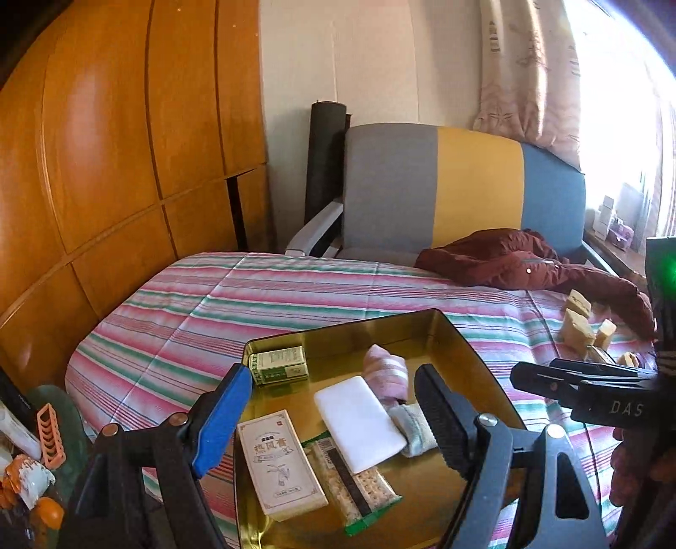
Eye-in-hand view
- range to the spot at pixel (x=290, y=135): 119.1 centimetres
- the spot at pixel (x=290, y=205) vs the spot at pixel (x=468, y=261) farther: the spot at pixel (x=290, y=205)
- distant one of the spot at pixel (x=116, y=365), the spot at pixel (x=345, y=108): the spot at pixel (x=345, y=108)
- the spot at pixel (x=116, y=365) / the spot at pixel (x=290, y=205) distance: 125.4 centimetres
- the spot at pixel (x=298, y=148) distance from lens: 122.2 centimetres
